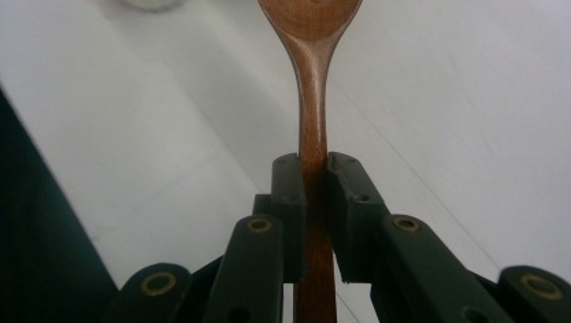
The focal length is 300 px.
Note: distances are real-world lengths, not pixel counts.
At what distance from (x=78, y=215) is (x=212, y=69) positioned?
0.444 feet

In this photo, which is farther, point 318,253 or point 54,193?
point 54,193

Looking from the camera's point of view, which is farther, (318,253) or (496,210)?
(496,210)

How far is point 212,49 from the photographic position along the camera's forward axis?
0.225 meters

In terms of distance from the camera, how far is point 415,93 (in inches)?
8.57

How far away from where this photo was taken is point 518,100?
217 millimetres

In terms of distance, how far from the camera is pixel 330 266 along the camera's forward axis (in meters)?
0.088

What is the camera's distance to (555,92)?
8.66 inches

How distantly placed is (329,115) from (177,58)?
122 mm

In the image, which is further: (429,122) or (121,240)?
(429,122)

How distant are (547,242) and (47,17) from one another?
39.9 centimetres

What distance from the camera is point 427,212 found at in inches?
7.89

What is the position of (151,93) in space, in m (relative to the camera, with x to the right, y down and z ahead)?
(-0.098, -0.049, 0.217)

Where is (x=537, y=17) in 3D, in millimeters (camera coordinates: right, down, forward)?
(200, -115, 234)

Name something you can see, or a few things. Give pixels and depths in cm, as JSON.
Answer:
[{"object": "wooden spoon", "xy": [312, 100], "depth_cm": 10.2}]

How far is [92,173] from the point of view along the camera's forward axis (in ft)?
0.664

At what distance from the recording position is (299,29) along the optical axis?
99 millimetres

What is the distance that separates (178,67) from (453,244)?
23.0 centimetres
